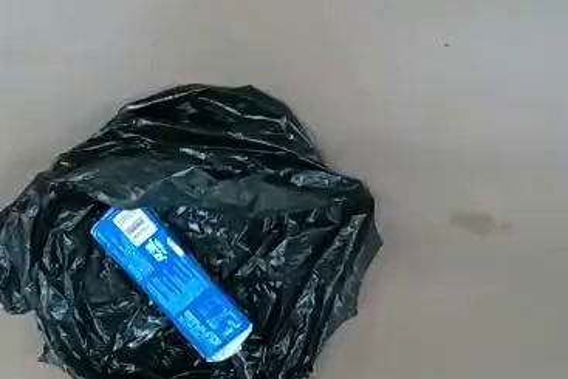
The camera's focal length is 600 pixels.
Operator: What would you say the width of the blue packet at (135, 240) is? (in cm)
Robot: Approximately 5.3cm.
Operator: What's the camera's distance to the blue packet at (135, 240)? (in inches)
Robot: Roughly 21.9in from the viewpoint.
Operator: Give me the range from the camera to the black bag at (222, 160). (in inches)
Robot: Approximately 22.6in.
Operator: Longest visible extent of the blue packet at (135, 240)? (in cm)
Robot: 18.8cm, roughly.
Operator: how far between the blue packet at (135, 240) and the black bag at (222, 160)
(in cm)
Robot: Close to 11.1cm.
